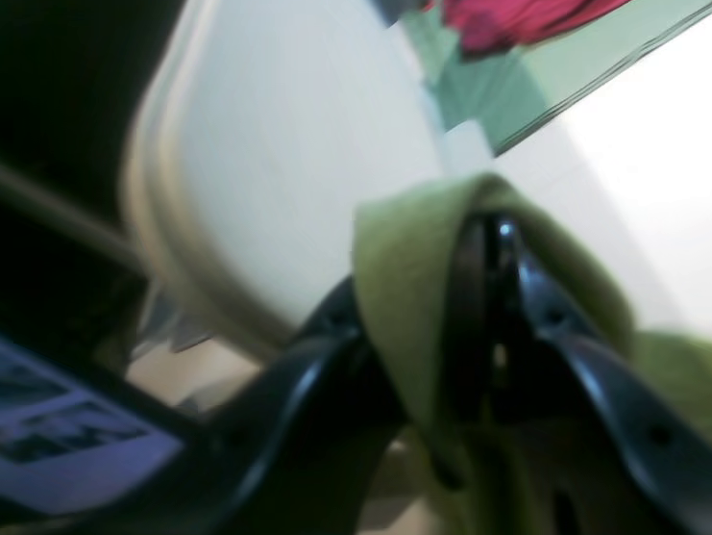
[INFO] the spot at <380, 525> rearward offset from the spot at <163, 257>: 36.8 cm
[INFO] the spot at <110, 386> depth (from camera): 43.8 cm
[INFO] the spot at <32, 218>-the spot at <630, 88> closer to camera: the spot at <630, 88>
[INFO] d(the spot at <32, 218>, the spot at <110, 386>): 58.3 cm
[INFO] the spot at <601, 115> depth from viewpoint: 71.2 cm
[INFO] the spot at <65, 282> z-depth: 97.8 cm
